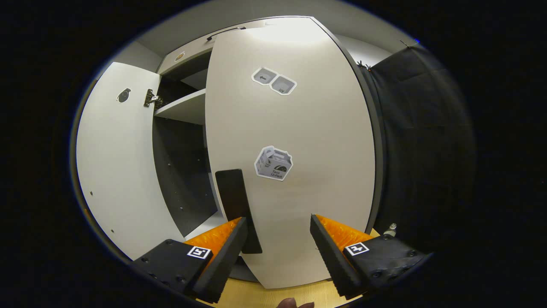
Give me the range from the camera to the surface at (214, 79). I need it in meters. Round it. 0.17 meters.
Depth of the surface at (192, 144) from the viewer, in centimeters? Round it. 46 centimeters, roughly.
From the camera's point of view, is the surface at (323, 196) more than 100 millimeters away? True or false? True.
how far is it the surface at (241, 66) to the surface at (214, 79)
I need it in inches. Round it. Just about 2 inches.
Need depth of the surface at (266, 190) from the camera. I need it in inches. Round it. I'd estimate 7 inches.
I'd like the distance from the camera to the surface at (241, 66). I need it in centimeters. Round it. Roughly 16 centimeters.
